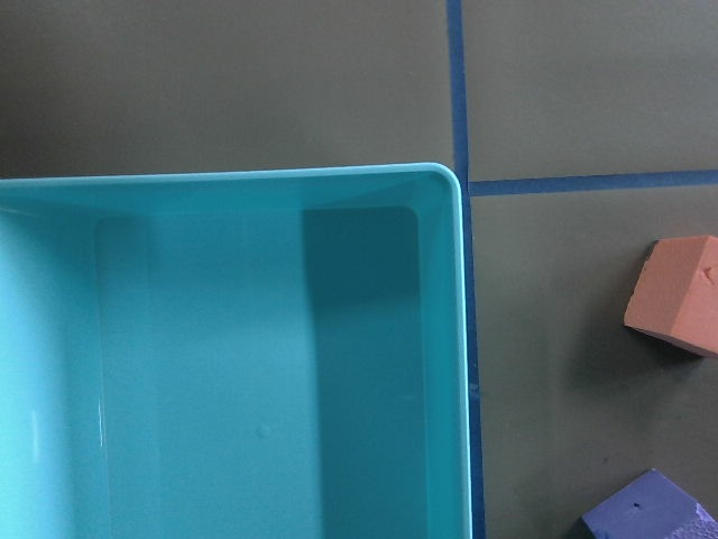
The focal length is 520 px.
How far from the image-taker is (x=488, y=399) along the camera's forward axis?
14.05 inches

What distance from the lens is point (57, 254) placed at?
328mm

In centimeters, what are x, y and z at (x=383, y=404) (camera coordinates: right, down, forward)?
(1.6, 9.0, 35.7)

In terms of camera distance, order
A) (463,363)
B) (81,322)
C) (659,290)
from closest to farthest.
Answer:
(463,363)
(659,290)
(81,322)

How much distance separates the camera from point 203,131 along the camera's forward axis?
35.5 centimetres

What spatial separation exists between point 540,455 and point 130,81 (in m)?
0.379

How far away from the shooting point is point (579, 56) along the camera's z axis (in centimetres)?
34.8

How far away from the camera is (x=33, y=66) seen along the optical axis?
1.168 feet

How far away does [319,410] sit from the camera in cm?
35.8

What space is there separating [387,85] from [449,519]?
0.273 m

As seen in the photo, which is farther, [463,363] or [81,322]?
[81,322]

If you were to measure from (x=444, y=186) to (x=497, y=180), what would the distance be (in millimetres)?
105

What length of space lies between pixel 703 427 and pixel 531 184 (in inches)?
8.01

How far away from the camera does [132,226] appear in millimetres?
356

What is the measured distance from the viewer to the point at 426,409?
0.355 m

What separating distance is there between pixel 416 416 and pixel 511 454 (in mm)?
70

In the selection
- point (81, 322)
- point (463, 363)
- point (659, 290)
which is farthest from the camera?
point (81, 322)

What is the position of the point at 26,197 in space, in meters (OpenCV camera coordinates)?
(-0.177, -0.040, 0.277)

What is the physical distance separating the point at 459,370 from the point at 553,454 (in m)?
0.152

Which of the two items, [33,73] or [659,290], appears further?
[33,73]

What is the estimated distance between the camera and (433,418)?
33.7 centimetres

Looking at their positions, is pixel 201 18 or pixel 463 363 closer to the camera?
pixel 463 363

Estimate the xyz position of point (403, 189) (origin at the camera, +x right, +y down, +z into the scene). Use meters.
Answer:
(0.025, -0.048, 0.299)
